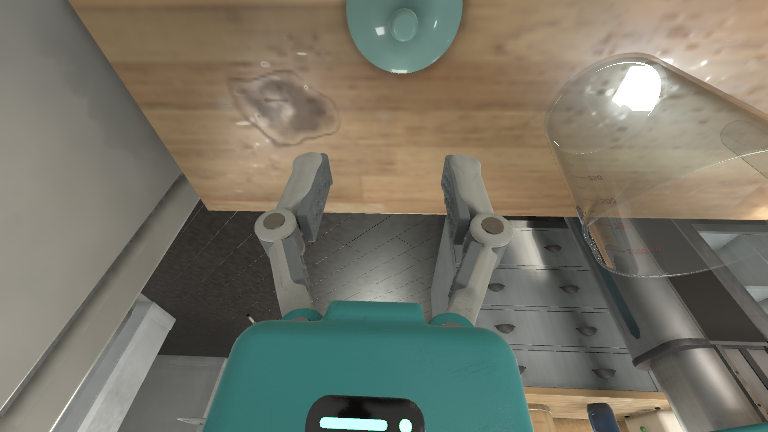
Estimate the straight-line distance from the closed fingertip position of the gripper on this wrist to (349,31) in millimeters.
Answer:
184

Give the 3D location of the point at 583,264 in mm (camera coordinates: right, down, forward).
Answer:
(1007, 245, 1511)

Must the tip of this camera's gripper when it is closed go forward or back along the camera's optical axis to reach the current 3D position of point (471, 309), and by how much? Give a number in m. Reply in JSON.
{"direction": "back", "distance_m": 0.040}

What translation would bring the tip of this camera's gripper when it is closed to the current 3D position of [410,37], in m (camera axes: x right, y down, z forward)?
(0.018, -0.110, 0.088)

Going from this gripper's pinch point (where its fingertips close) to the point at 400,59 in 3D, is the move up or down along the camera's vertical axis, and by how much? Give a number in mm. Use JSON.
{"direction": "up", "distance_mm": 111}

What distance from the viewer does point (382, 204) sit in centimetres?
38.9

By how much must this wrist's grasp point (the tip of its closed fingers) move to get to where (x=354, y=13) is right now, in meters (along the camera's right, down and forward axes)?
(-0.022, -0.135, 0.101)

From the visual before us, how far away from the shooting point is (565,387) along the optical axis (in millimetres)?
1148

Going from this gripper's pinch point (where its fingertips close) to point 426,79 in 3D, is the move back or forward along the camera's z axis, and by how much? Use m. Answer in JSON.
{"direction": "forward", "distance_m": 0.148}

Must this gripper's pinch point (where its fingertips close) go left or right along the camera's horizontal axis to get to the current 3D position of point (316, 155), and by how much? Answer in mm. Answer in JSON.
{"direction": "left", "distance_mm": 27}

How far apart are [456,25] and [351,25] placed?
79 mm

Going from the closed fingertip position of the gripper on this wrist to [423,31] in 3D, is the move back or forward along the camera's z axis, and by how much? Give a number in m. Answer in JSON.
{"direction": "forward", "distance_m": 0.101}

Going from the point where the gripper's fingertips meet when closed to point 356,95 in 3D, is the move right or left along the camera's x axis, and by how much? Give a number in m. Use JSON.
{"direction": "left", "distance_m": 0.026}

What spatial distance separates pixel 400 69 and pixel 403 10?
0.05 m

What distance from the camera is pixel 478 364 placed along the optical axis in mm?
54

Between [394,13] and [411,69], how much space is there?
0.05 metres

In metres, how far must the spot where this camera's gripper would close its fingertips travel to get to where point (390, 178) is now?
0.24

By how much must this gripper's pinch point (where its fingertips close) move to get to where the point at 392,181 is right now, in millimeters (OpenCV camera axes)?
(10, -27, 240)

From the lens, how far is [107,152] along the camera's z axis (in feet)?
1.15

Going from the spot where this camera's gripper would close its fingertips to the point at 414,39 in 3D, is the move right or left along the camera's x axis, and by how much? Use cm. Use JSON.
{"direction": "right", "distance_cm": 2.2}
